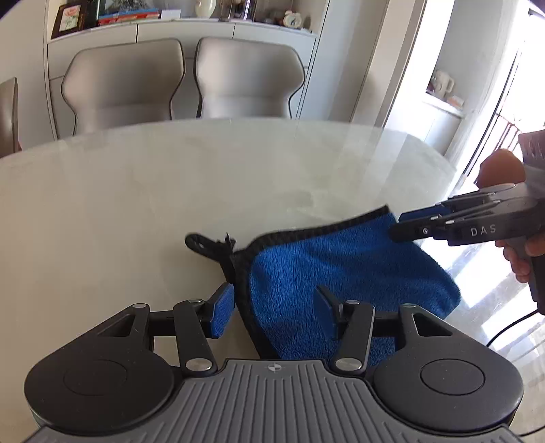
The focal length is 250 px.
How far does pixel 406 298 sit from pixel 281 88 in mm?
1010

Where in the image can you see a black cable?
[509, 326]

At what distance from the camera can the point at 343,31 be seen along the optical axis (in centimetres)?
100.8

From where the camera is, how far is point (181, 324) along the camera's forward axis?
0.272ft

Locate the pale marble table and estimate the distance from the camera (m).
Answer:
[136, 204], 0.246 m

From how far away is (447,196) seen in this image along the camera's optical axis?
0.42 m

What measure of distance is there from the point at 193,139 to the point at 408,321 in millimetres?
377

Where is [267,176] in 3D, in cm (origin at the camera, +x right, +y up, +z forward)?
(-0.8, 7.0, 32.6)

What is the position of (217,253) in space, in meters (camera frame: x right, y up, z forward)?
(-0.049, -0.019, 0.216)

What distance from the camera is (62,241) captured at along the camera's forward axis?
191 millimetres

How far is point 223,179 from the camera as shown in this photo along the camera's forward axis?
0.30 meters

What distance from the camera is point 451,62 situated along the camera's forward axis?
1.57 metres

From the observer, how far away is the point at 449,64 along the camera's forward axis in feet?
5.24

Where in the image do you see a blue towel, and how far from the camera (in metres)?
(341, 273), 0.208 metres

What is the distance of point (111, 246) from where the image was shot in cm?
20.4

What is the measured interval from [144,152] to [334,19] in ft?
4.10

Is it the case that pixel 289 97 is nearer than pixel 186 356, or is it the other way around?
pixel 186 356

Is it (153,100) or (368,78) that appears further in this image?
(368,78)

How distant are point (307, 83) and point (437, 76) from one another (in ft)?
5.09

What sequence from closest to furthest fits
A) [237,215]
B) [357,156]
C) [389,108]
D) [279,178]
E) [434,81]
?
[237,215], [279,178], [357,156], [389,108], [434,81]
